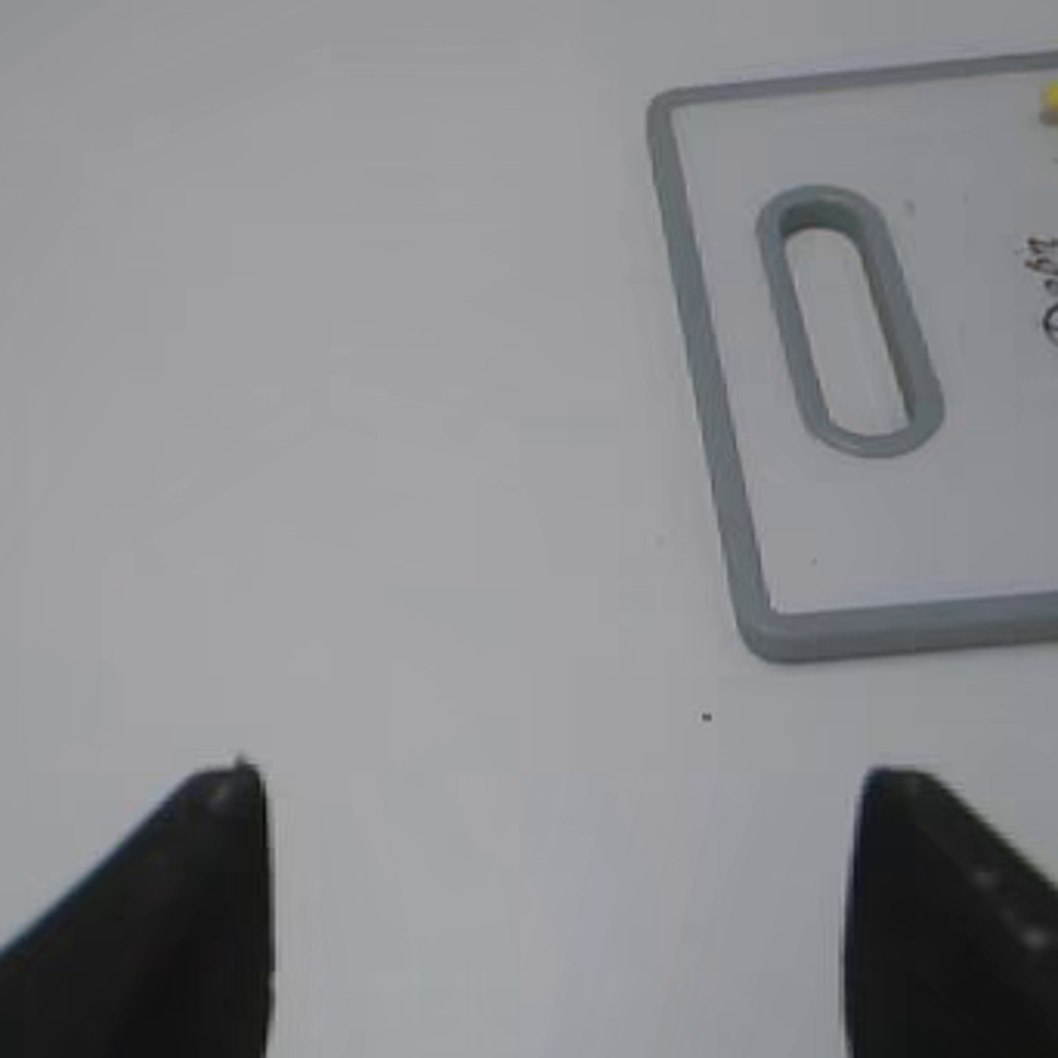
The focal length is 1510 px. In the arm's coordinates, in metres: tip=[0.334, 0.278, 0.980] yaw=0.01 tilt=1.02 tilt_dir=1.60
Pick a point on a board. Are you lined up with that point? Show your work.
Board: at (722, 403)
Going straight down, the gripper lands: below the image
Gap right in the image ≈ 0.044 m
Gap up in the image ≈ 0.241 m
Image right, in the arm's axes = (cos(yaw), sin(yaw)) = (cos(0.01), sin(0.01)) = (1.000, 0.010)
Image up, in the arm's axes = (-sin(yaw), cos(yaw)) = (-0.010, 1.000)
Move = gap right × image right + gap up × image up = 0.044 × (1.000, 0.010) + 0.241 × (-0.010, 1.000) = (0.042, 0.241) m
Target = tip + move = (0.334, 0.278) + (0.042, 0.241) = (0.376, 0.519) m
Length of the move = √(0.042² + 0.241²) = 0.245 m
Lined up (within 0.02 m)? 0.245 ≥ 0.02, so no
